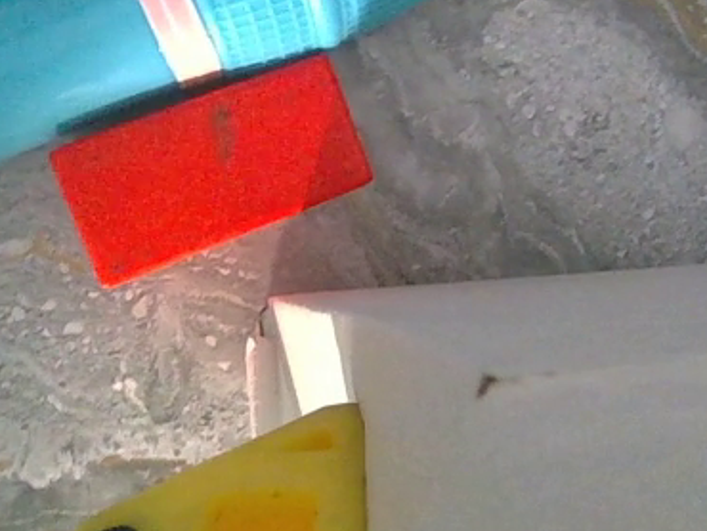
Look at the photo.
how wide would u say the red block seen at 211,163 is
A rough figure will do. 1 inch.
Could you tell me how long the red block seen at 211,163 is in the real world? A rough figure will do. 2 inches.
What's the range from the camera to the teal cylinder seen at 121,35? A rough figure will do. 6 inches.
I want to know how far the red block seen at 211,163 is from the camera. A rough figure will do. 6 inches.
